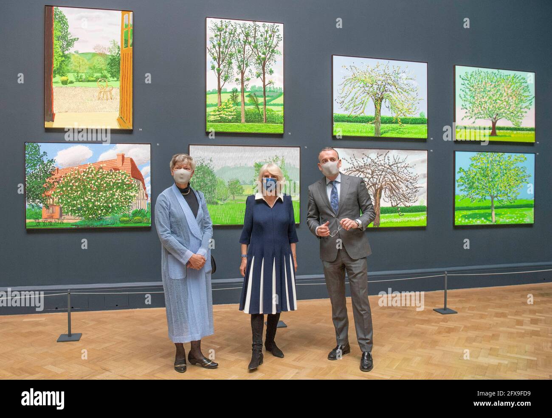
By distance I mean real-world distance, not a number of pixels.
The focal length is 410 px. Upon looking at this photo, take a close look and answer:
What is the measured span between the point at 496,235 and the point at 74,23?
7.85m

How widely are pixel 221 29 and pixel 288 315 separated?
4453 mm

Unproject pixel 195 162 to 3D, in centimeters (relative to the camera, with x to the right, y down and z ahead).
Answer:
(-125, -72, 643)

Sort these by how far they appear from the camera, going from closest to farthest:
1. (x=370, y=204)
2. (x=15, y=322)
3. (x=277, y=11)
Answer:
1. (x=370, y=204)
2. (x=15, y=322)
3. (x=277, y=11)

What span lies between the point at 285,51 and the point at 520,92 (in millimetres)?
4548

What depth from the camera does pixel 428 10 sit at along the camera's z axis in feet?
24.0

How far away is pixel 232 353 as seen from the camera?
4.25 metres

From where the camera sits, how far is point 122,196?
6.13 m

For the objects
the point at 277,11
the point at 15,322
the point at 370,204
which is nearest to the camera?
the point at 370,204

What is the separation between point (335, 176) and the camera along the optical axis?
4027 millimetres

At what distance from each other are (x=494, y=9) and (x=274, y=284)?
7.03 metres

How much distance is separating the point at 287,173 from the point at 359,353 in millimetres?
3277

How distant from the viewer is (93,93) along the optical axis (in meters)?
6.03

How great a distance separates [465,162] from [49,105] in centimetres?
688

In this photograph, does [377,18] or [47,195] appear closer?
[47,195]

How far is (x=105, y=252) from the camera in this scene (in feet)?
20.1

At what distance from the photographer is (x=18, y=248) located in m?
5.92

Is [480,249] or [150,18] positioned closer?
[150,18]

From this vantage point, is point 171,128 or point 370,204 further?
point 171,128

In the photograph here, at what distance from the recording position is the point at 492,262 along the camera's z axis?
299 inches

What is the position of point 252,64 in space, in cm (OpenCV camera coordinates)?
(-38, -228, 650)

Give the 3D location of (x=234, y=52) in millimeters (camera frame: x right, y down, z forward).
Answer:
(-646, -2449, 6449)

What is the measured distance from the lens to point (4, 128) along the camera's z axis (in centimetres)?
589
